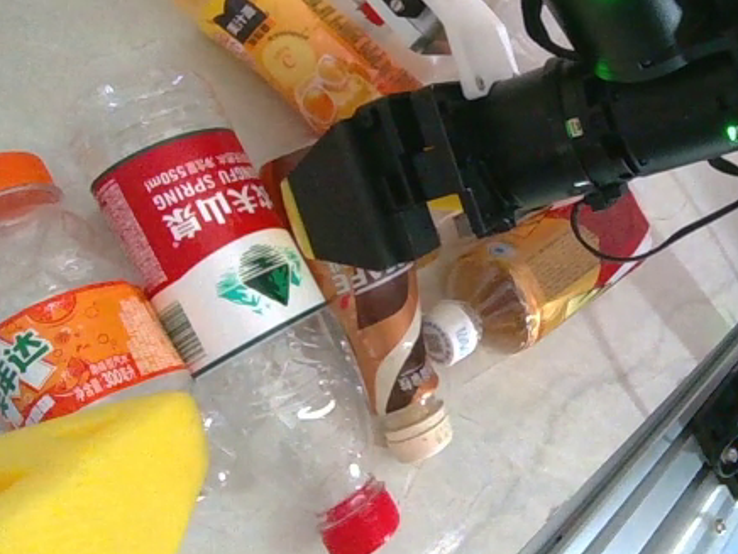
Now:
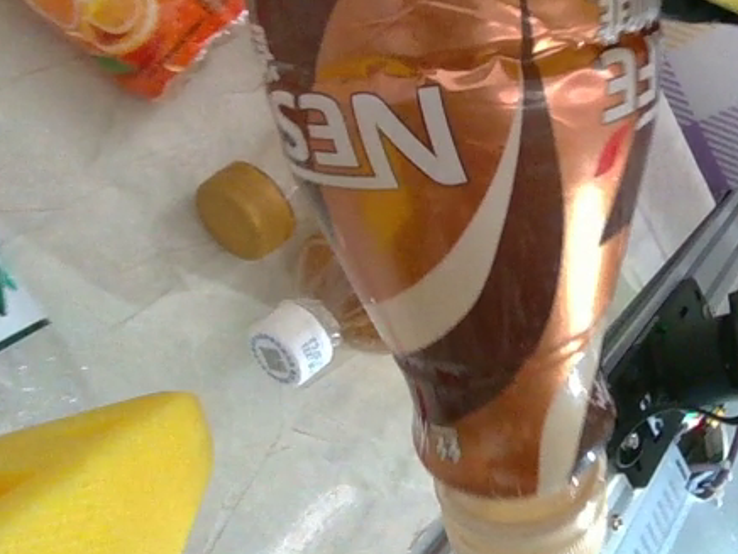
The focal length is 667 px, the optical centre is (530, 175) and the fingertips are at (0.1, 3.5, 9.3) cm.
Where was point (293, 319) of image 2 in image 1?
[450, 312]
